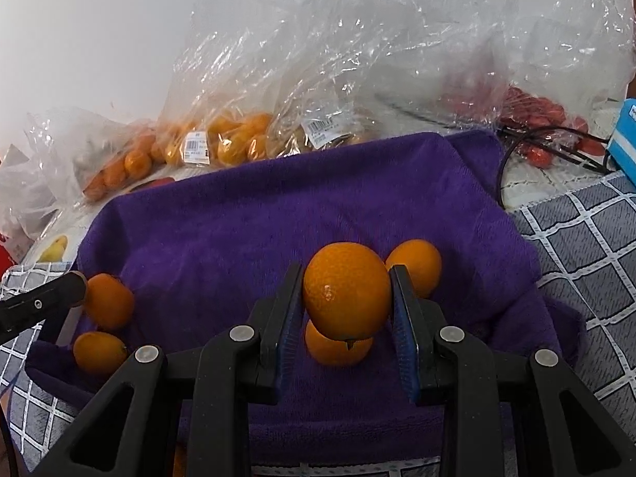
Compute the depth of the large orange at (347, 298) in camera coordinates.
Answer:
Roughly 9.9 cm.
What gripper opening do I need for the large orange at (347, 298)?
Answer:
I'd estimate 3.0 cm.
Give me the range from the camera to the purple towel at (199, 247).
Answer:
Looks like 23.7 cm.
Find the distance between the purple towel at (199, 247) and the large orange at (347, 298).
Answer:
Approximately 18.4 cm.
